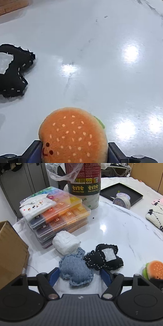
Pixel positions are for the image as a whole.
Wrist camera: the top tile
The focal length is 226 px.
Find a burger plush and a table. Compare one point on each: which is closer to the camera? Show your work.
Burger plush: at (73, 145), depth ~ 12.4 cm
Table: at (129, 20), depth ~ 24.2 cm
Comparison: 12.4 < 24.2
Answer: burger plush
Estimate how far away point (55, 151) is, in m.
0.125
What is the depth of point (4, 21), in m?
0.270
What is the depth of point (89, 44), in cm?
23.1
